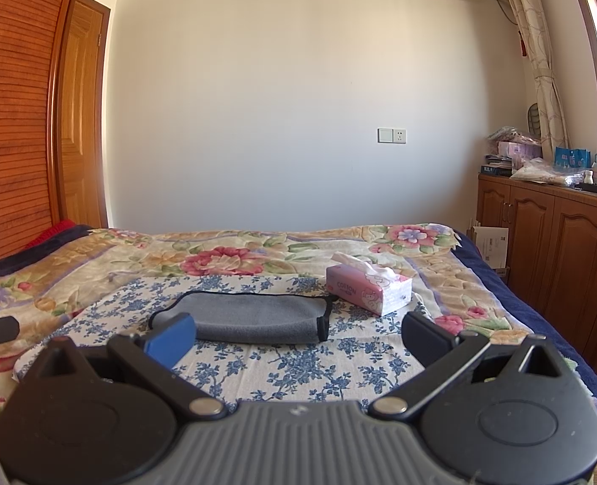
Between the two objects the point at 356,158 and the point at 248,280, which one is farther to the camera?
the point at 356,158

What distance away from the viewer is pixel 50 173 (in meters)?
0.889

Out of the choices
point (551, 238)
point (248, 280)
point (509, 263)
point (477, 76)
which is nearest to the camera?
point (248, 280)

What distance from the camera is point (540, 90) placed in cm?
117.1

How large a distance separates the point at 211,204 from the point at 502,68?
2126 mm

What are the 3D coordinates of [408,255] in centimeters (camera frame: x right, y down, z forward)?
(33.8, 3.9, 92.2)

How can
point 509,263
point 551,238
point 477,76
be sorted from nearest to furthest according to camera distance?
1. point 551,238
2. point 509,263
3. point 477,76

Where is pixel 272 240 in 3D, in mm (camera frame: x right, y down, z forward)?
(-90, -7, 1083)

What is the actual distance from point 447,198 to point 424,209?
164 millimetres

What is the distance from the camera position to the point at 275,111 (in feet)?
5.661

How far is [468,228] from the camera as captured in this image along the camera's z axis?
1.806m

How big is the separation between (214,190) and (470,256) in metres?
1.500

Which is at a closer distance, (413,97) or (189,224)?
(413,97)

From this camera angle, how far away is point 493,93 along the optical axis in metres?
1.553

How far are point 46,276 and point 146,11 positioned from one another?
1970 mm

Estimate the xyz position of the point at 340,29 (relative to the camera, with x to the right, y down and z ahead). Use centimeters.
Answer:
(25.1, -127.2, 154.9)

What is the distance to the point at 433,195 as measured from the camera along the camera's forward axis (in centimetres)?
177.7

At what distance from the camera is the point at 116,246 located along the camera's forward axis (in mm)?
983

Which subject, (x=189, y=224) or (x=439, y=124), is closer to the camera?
(x=439, y=124)

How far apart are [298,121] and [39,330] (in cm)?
163.7

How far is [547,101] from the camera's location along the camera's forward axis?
3.761 feet

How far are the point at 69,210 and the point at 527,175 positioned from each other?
253.2 centimetres

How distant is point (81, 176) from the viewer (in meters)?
1.640
